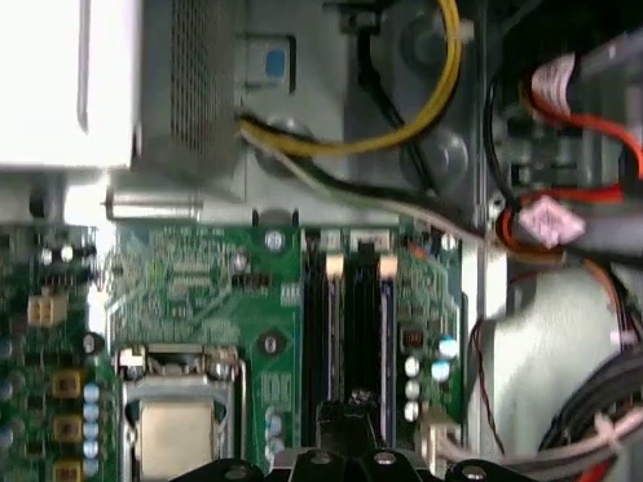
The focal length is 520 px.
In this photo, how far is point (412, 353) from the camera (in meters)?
0.213

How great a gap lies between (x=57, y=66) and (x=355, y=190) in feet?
0.494

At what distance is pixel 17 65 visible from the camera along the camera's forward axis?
0.070m

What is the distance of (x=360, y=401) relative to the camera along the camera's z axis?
206 mm

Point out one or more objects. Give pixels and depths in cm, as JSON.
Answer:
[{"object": "processor socket", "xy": [174, 421], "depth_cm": 20.9}]

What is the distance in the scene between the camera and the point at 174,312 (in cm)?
21.4

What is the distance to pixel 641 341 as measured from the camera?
0.557 ft

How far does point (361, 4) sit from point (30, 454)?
240mm

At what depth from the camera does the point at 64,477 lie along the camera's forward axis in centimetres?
20.8

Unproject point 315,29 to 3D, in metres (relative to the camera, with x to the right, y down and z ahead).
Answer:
(-0.003, -0.095, 0.225)

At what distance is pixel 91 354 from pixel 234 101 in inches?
4.74

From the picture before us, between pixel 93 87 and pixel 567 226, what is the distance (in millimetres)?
124

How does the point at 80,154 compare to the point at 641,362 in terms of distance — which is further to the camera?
the point at 641,362

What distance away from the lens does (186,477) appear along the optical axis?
0.346 ft

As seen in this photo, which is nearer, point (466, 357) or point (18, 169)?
point (18, 169)

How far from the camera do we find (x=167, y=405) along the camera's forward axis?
209 millimetres

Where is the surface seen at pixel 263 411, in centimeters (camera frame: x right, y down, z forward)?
(-2.5, 7.2, 21.7)

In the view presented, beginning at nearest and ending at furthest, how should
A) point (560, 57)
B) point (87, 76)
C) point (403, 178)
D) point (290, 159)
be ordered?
point (87, 76), point (560, 57), point (290, 159), point (403, 178)
